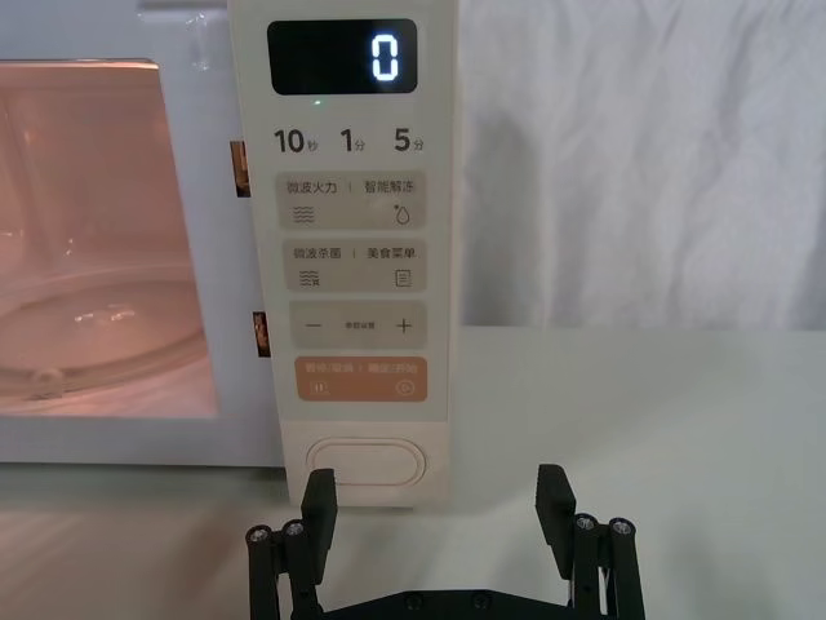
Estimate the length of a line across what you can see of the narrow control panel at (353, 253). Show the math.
Physical size ~ 8.0 cm
Edges: (258, 254), (455, 253)
Size in pixels = sqrt((455 - 258)**2 + (254 - 253)**2) = 197 px
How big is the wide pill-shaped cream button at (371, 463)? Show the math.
Physical size ~ 5.7 cm
Edges: (306, 463), (423, 463)
Size in pixels = 423 - 306 = 117 px
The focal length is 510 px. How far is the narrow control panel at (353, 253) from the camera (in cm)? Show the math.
Distance from the camera = focal length * physical size / size in pixels = 510 * 8.0 / 197 = 20.7 cm
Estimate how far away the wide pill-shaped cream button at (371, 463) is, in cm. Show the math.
Distance from the camera = focal length * physical size / size in pixels = 510 * 5.7 / 117 = 24.8 cm
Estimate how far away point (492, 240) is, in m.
0.553
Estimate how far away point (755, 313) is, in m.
0.553
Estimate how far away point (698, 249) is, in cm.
53.6
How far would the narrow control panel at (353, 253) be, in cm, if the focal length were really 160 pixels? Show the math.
Distance from the camera = focal length * physical size / size in pixels = 160 * 8.0 / 197 = 6.5 cm
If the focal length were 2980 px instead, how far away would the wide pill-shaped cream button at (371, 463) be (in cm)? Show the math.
Distance from the camera = focal length * physical size / size in pixels = 2980 * 5.7 / 117 = 145.2 cm
